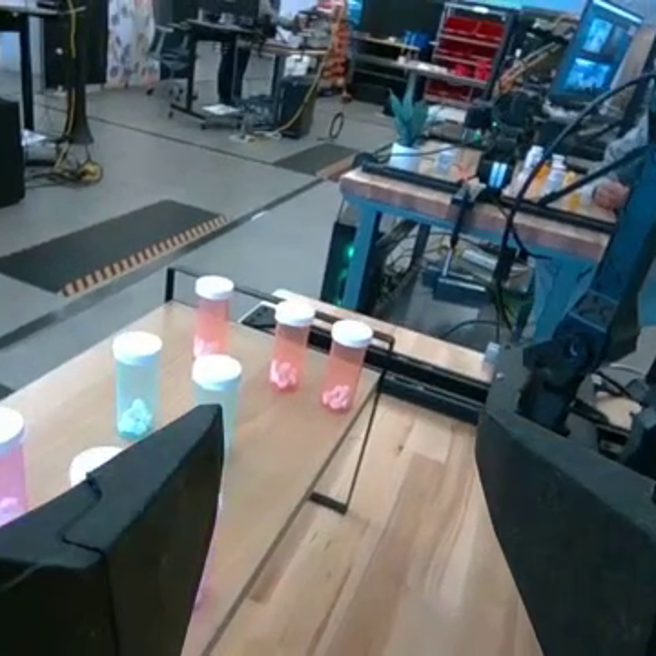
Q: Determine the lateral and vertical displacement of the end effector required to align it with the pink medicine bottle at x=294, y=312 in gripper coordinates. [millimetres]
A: Left 21 mm, then down 71 mm.
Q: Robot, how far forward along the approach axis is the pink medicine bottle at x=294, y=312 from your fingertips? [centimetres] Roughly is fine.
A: 29 cm.
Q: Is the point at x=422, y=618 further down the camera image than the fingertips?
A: Yes.
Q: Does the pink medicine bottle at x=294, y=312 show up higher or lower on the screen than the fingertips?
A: Higher.
